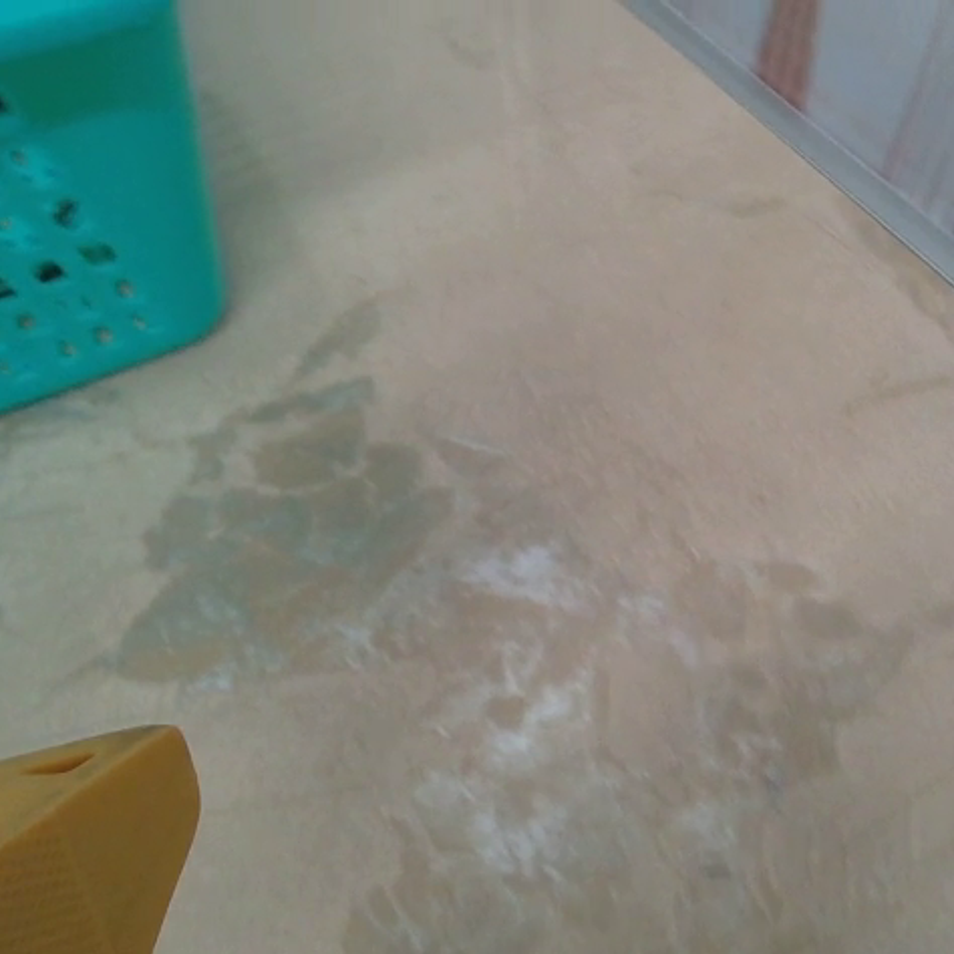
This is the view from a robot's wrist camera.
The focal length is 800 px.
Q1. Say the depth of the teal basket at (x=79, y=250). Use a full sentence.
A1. Measured from the camera, the teal basket is 6.6 inches away.

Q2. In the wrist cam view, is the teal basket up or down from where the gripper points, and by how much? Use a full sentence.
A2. To line the gripper up with the teal basket in its own frame, it must move 1.6 inches up.

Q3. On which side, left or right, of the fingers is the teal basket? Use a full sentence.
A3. With the gripper as reference, the teal basket sits to the left.

